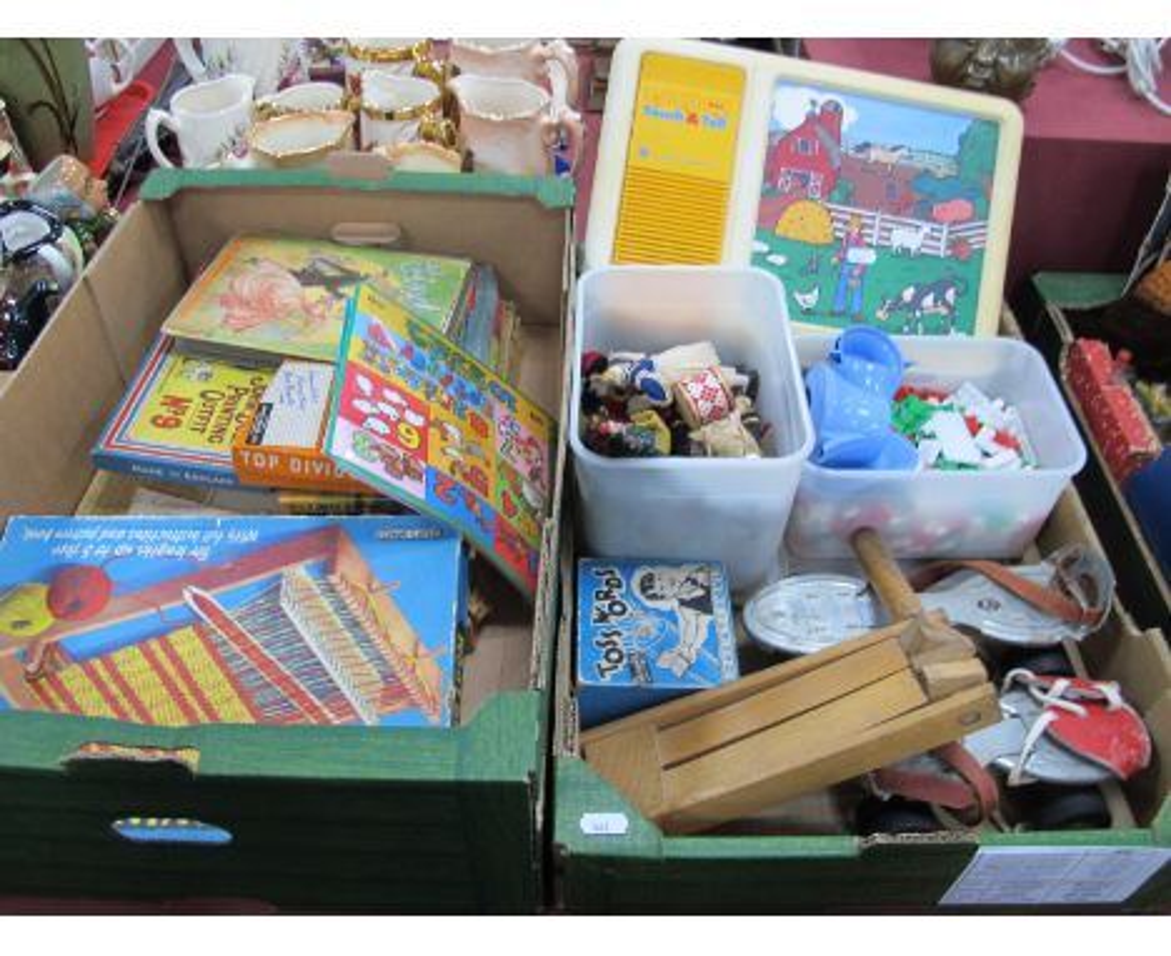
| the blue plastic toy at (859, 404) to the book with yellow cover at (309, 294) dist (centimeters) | 38.8 |
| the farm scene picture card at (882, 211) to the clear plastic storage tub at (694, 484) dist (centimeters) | 33.5 |
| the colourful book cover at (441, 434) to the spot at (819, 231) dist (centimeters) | 37.6 |
